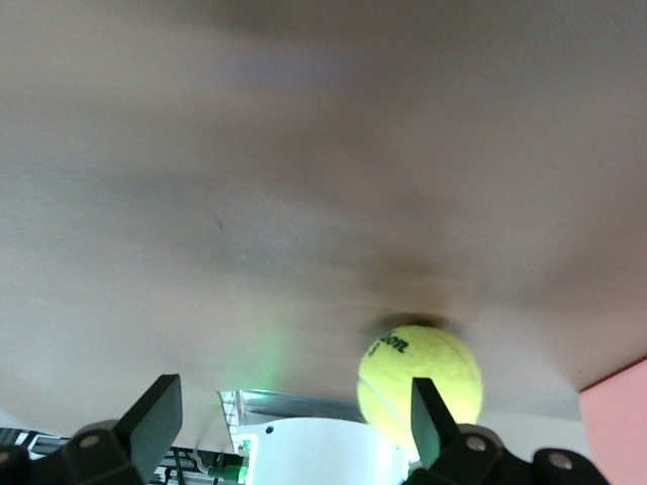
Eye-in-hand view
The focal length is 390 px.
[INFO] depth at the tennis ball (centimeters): 19.4
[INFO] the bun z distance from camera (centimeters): bun not visible
